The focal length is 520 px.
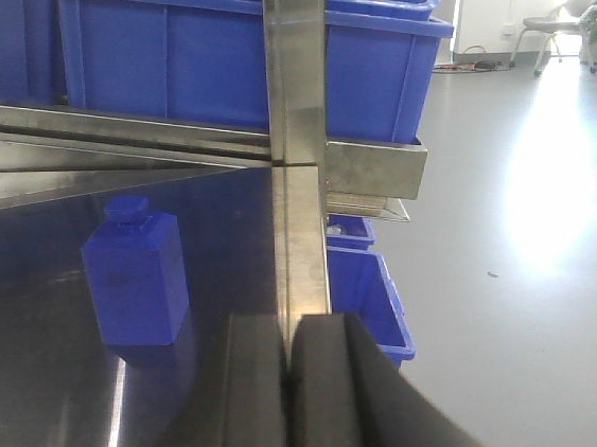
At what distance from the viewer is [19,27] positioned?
2.123 feet

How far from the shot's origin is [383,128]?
655 mm

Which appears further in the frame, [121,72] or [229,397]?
[121,72]

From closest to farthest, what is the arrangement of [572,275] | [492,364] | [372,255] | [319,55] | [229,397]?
[229,397] → [319,55] → [372,255] → [492,364] → [572,275]

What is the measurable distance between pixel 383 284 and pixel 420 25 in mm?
627

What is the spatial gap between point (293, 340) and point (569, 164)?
2.85 metres

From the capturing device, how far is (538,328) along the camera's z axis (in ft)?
4.94

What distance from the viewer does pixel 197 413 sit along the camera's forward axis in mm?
84

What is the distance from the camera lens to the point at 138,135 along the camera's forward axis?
633mm

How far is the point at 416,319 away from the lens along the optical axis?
156.5 cm

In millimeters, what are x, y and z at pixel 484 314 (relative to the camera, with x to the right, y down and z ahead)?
(549, 268, 1578)

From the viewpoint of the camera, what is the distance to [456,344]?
1.46m

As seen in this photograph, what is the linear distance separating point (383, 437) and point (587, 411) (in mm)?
1414

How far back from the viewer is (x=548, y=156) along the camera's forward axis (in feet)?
8.93

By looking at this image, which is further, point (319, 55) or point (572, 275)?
point (572, 275)

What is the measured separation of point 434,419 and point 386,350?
959 mm

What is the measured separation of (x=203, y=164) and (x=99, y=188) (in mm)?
122

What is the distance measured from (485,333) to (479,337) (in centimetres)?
2.9

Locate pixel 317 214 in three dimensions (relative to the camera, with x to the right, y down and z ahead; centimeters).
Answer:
(1.8, -0.9, 48.9)

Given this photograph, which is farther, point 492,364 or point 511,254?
point 511,254

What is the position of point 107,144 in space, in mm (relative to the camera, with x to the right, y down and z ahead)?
(-229, -95, 625)

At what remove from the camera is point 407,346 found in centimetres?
101.4

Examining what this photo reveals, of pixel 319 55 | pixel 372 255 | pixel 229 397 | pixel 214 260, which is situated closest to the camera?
pixel 229 397
